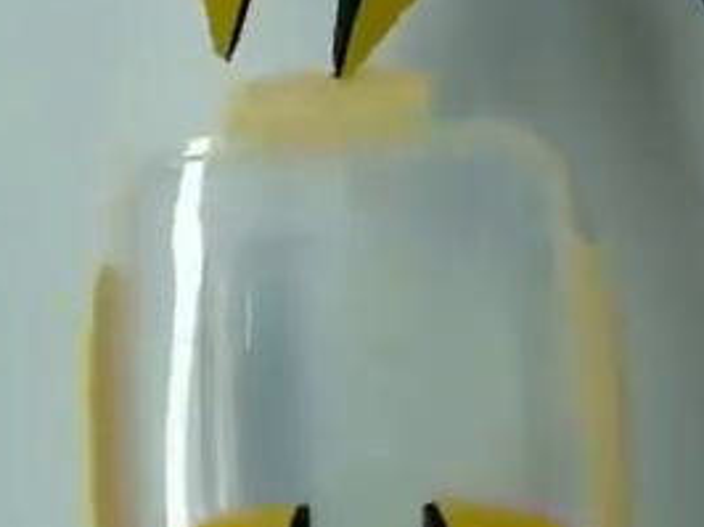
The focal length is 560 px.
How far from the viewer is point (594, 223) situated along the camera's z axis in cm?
21.7

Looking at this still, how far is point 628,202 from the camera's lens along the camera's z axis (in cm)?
21.8

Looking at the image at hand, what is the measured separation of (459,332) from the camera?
209mm

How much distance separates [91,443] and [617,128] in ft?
0.871

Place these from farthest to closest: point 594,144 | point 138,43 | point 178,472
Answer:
1. point 138,43
2. point 594,144
3. point 178,472

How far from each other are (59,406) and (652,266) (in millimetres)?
257

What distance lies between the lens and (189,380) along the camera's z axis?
0.688ft

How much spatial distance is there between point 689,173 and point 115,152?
0.266 m

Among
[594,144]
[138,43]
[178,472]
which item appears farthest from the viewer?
[138,43]

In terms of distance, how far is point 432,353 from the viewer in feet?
0.679

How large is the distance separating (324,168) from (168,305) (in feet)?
0.283

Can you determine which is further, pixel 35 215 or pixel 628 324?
pixel 35 215

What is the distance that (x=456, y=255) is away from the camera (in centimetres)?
21.7

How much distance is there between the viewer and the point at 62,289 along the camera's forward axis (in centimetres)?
22.4

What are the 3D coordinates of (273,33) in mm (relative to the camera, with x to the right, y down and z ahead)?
(-38, -112, 254)

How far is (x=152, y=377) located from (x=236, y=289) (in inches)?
1.96

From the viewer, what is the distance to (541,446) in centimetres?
19.4

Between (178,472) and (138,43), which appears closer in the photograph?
(178,472)

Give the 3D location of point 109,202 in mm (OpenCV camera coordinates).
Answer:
(-109, -27, 234)

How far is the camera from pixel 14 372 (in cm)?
21.5

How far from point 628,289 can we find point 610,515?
9.1cm

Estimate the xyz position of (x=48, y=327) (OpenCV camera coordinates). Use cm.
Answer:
(-13.3, 2.9, 22.0)

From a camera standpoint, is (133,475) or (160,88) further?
(160,88)
